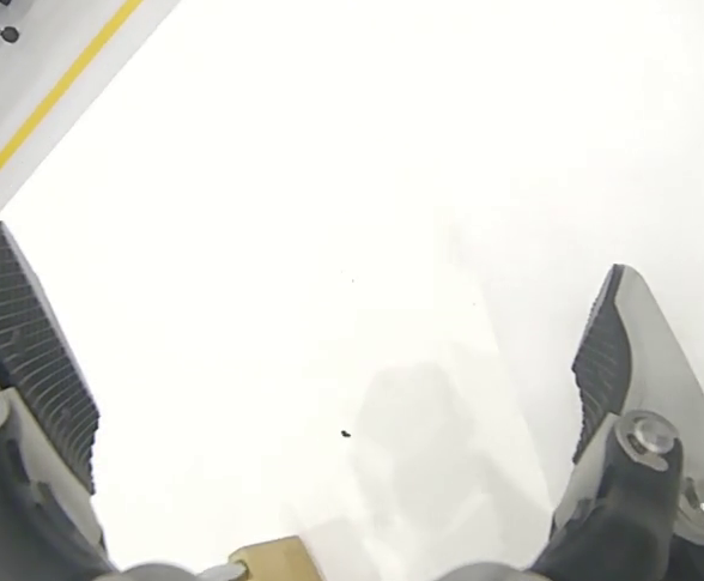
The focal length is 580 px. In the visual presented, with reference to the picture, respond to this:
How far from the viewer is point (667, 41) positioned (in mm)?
191

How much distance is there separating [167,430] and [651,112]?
240 mm

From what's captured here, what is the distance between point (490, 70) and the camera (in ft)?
0.736

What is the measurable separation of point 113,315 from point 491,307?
20.9 centimetres

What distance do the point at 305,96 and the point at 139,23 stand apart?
1828mm

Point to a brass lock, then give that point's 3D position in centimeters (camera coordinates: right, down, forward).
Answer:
(280, 570), at (-2.5, 9.8, 20.5)

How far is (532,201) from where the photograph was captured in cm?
20.4

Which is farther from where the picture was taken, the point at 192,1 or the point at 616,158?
the point at 192,1

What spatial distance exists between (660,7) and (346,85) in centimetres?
13.0

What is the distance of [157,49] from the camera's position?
13.81 inches

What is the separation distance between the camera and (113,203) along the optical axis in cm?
33.5

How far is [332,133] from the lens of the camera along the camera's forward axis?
259 mm

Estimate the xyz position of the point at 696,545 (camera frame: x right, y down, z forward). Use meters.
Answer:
(0.051, 0.037, 0.086)

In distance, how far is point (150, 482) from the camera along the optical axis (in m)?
0.270

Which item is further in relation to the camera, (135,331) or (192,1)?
(192,1)

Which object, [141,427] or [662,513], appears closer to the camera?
[662,513]

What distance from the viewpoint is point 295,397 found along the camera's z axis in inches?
9.39

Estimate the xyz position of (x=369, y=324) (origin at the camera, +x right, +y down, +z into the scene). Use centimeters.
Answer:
(0.7, 1.3, 22.8)
